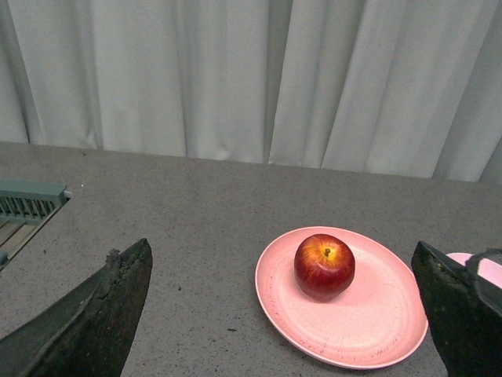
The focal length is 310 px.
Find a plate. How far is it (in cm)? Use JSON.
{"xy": [372, 326], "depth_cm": 39.5}
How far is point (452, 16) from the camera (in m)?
0.564
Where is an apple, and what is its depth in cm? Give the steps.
Location: (325, 261)
Endpoints: (324, 234), (324, 301)
Size in the image = 301 - 234 = 67 px
Physical size ~ 8.6 cm
Depth = focal length * physical size / size in the image = 310 * 8.6 / 67 = 39.8 cm
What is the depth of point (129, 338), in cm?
8.5
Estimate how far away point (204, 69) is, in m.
0.657
